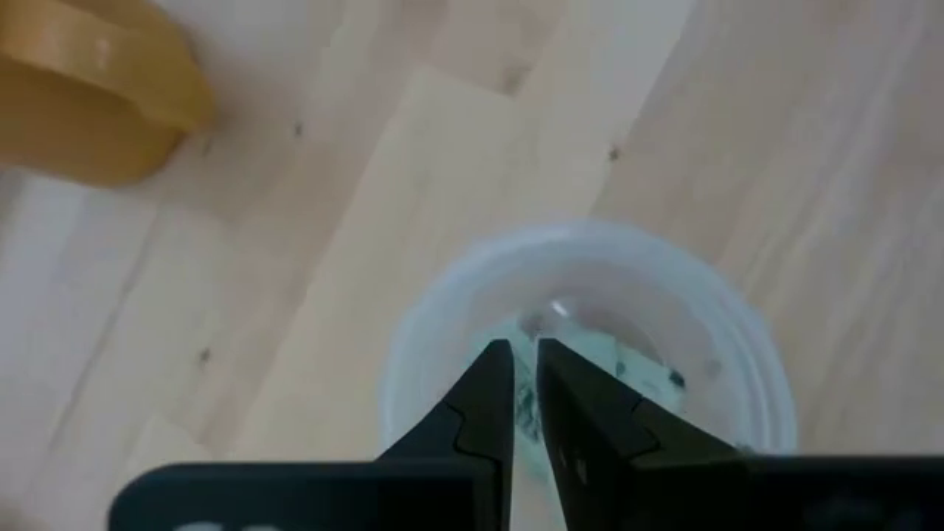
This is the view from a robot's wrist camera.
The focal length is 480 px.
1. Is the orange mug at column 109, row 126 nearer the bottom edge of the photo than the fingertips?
No.
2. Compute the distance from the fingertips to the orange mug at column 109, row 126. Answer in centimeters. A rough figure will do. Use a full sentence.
The gap between the jaw tips and the orange mug at column 109, row 126 is about 19 centimetres.
